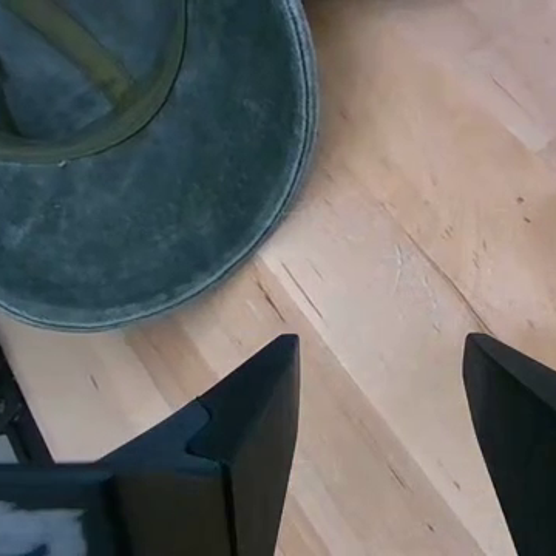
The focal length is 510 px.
(1) A vertical line starts at the photo's centre and slides sideways. To reach a side edge without ever crossing the hat, which way should it slide, right or left?
a. right b. left
Solution: a. right
(2) Cutting away the image from the top down, is the brim gone before the hat?
a. no b. yes
Solution: a. no
(3) Suppose a fan blew on the hat from the side that faces away from the centre of the picture. Which way would it get pushed, right or left?
a. left b. right
Solution: b. right
(4) To turn away from the brim, should the wrist camera pan left or right?
a. left b. right
Solution: b. right
